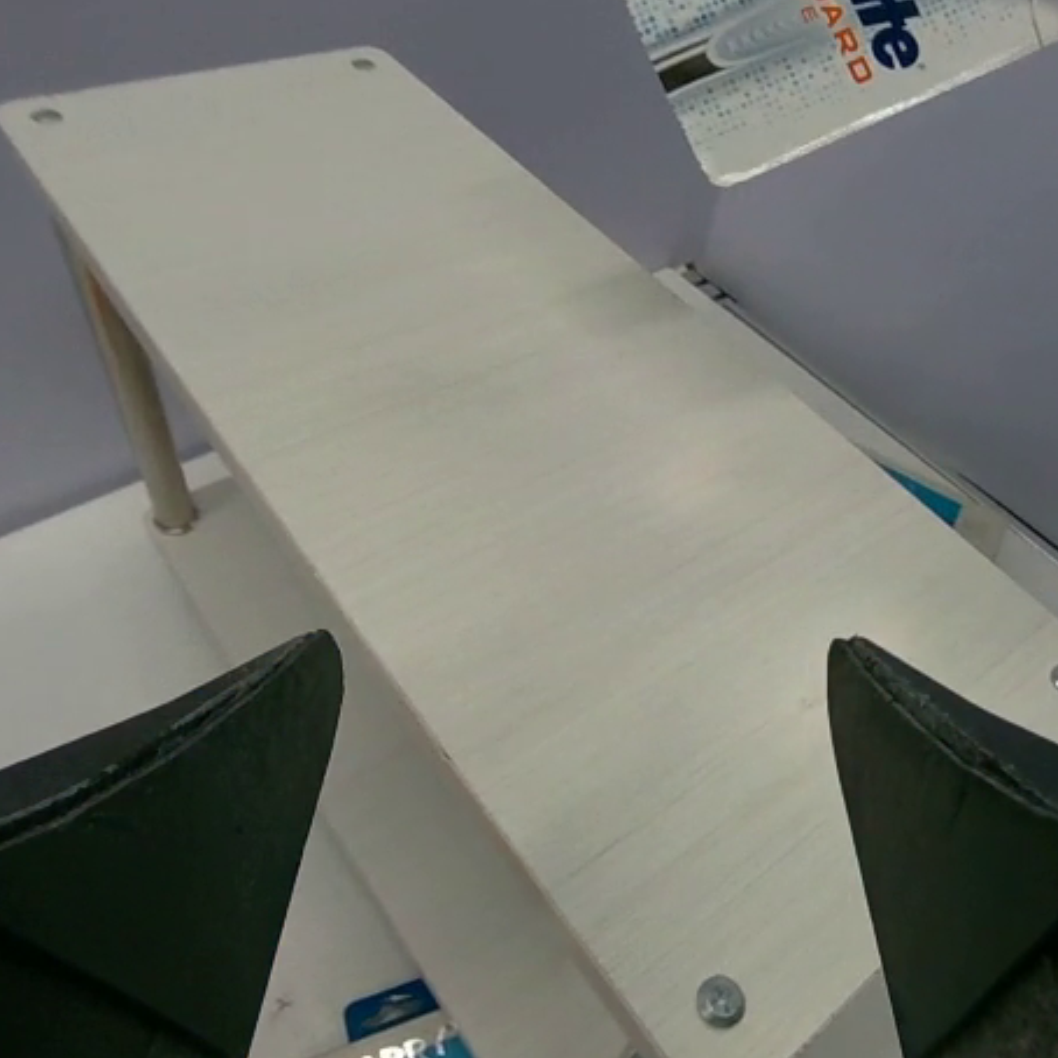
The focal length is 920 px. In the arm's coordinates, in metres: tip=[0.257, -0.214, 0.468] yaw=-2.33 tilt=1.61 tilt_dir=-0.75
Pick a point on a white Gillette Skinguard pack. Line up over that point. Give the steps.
White Gillette Skinguard pack: pixel (774, 64)
Going straight down, the gripper lands at: (528, 895)
Offset right in the picture ~ 0.049 m
Offset up in the picture ~ 0.217 m
Picture right, in the arm's axes = (cos(yaw), sin(yaw)) = (cos(-2.33), sin(-2.33)) = (-0.688, -0.725)
Picture up, in the arm's axes = (-sin(yaw), cos(yaw)) = (0.725, -0.688)
Move = offset right * picture right + offset up * picture up = 0.049 * (-0.688, -0.725) + 0.217 * (0.725, -0.688) = (0.124, -0.185) m
New position = tip + move = (0.257, -0.214) + (0.124, -0.185) = (0.381, -0.399) m
Length of the move = sqrt(0.124**2 + (-0.185)**2) = 0.223 m
Lined up to begin with (within 0.02 m)? 0.223 >= 0.02, so no
